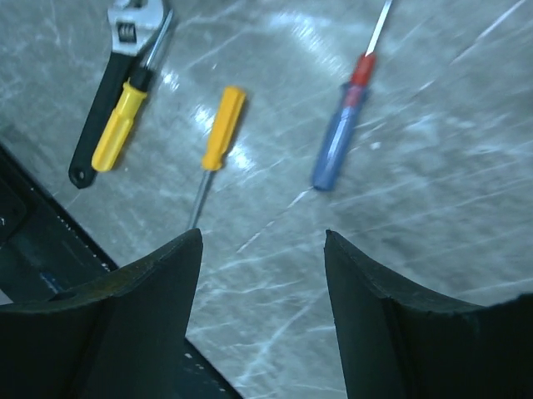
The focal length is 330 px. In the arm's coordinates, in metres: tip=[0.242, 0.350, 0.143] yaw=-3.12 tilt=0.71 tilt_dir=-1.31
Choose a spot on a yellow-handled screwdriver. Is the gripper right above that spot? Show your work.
Yellow-handled screwdriver: pixel (119, 125)
Going straight down, the gripper lands at: (299, 191)
Error right in the picture ≈ -0.151 m
Error up in the picture ≈ 0.054 m
Picture right, in the arm's axes = (cos(yaw), sin(yaw)) = (cos(-3.12), sin(-3.12)) = (-1.000, -0.022)
Picture up, in the arm's axes = (-sin(yaw), cos(yaw)) = (0.022, -1.000)
Move = error right · picture right + error up · picture up = -0.151 · (-1.000, -0.022) + 0.054 · (0.022, -1.000) = (0.152, -0.051) m
New position = tip + move = (0.242, 0.350) + (0.152, -0.051) = (0.394, 0.299) m
Length of the move = √(0.152² + (-0.051)²) = 0.160 m
Lined up (within 0.02 m)? 0.160 ≥ 0.02, so no
